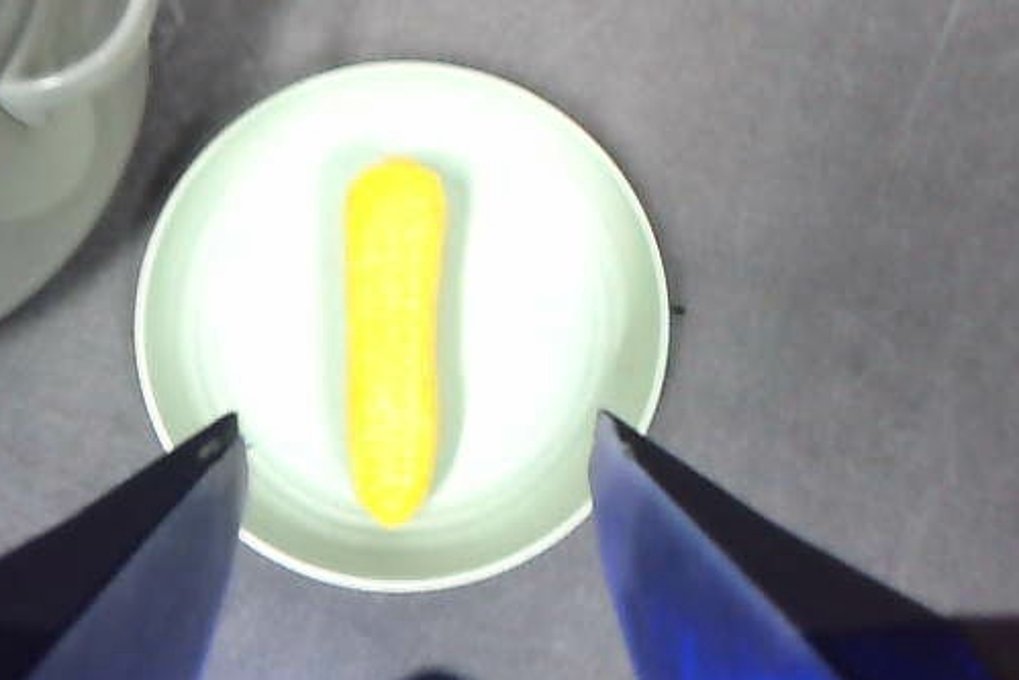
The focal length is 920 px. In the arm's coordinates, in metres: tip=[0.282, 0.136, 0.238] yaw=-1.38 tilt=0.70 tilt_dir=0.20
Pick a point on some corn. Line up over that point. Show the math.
Corn: at (395, 333)
Going straight down, the gripper lands at: (413, 515)
Error right in the picture ≈ -0.007 m
Error up in the picture ≈ 0.062 m
Picture right, in the arm's axes = (cos(yaw), sin(yaw)) = (cos(-1.38), sin(-1.38)) = (0.190, -0.982)
Picture up, in the arm's axes = (-sin(yaw), cos(yaw)) = (0.982, 0.190)
Move = error right · picture right + error up · picture up = -0.007 · (0.190, -0.982) + 0.062 · (0.982, 0.190) = (0.060, 0.019) m
Target = tip + move = (0.282, 0.136) + (0.060, 0.019) = (0.342, 0.155) m
Length of the move = √(0.060² + 0.019²) = 0.063 m
Lined up before the move (within 0.02 m)? 0.063 ≥ 0.02, so no
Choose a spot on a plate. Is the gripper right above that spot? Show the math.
Plate: at (570, 223)
Going straight down, the gripper lands at: (413, 515)
Error right in the picture ≈ 0.062 m
Error up in the picture ≈ 0.114 m
Picture right, in the arm's axes = (cos(yaw), sin(yaw)) = (cos(-1.38), sin(-1.38)) = (0.190, -0.982)
Picture up, in the arm's axes = (-sin(yaw), cos(yaw)) = (0.982, 0.190)
Move = error right · picture right + error up · picture up = 0.062 · (0.190, -0.982) + 0.114 · (0.982, 0.190) = (0.124, -0.039) m
Target = tip + move = (0.282, 0.136) + (0.124, -0.039) = (0.406, 0.097) m
Length of the move = √(0.124² + (-0.039)²) = 0.130 m
Lined up (within 0.02 m)? 0.130 ≥ 0.02, so no
